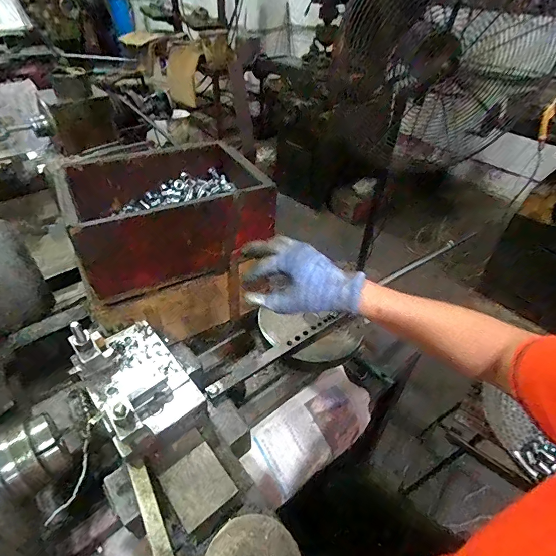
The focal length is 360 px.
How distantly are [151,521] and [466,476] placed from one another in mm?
1307

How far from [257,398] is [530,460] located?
52.0cm

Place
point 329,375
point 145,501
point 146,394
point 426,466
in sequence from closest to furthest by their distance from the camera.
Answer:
point 145,501 < point 146,394 < point 329,375 < point 426,466

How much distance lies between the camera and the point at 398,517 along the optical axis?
550 mm

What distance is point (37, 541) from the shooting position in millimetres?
415

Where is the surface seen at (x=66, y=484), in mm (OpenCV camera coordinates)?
(-285, 279, 488)

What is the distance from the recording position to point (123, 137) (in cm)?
122.3

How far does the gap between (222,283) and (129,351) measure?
274mm

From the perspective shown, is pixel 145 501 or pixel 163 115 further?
pixel 163 115

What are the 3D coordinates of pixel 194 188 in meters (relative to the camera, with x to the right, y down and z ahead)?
(-0.175, -0.187, 0.761)

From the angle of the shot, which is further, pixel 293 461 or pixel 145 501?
pixel 293 461

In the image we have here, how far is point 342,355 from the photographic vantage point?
0.616 m

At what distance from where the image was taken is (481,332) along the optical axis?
41.2cm

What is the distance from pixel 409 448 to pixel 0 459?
136.5 centimetres

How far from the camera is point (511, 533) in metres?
0.256

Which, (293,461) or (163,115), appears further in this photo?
(163,115)

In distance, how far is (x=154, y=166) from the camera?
0.769 metres

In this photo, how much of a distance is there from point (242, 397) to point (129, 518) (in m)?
0.216

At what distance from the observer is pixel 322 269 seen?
425mm

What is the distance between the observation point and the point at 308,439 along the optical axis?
62.4 centimetres

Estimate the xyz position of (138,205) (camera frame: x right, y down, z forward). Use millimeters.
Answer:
(-295, -153, 765)

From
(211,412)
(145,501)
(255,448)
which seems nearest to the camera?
(145,501)

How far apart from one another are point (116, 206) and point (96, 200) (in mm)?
54
